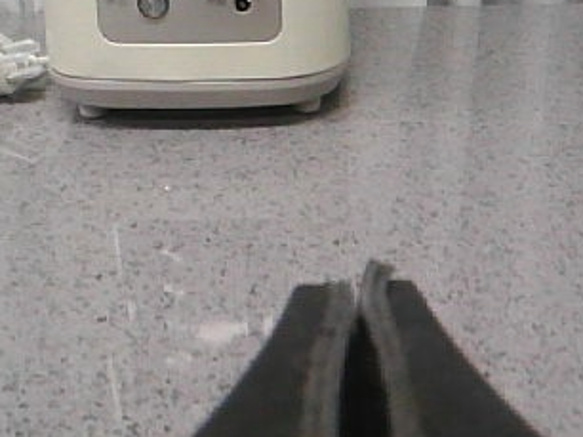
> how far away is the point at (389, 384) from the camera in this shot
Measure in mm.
Roughly 93 millimetres.
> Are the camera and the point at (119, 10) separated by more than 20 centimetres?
Yes
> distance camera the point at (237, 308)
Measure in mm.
It's 307 millimetres away.
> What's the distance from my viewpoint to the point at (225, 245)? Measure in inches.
The camera is 13.6 inches from the point at (225, 245).
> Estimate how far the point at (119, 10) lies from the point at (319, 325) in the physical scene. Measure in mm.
That's roughly 343 millimetres.
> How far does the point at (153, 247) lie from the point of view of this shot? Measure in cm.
Estimated at 34.6 centimetres.
